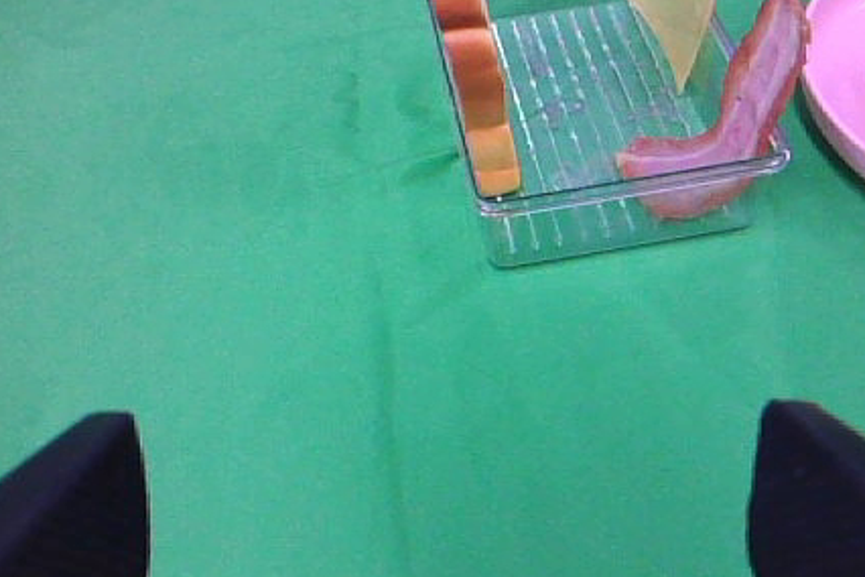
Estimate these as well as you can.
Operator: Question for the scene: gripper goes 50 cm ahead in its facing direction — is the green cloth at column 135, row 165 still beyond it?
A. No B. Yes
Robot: A.
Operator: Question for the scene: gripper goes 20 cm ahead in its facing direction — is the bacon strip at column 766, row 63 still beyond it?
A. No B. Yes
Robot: B.
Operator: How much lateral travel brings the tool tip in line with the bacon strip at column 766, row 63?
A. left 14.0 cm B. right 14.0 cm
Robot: B.
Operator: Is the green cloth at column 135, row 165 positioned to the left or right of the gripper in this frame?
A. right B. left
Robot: B.
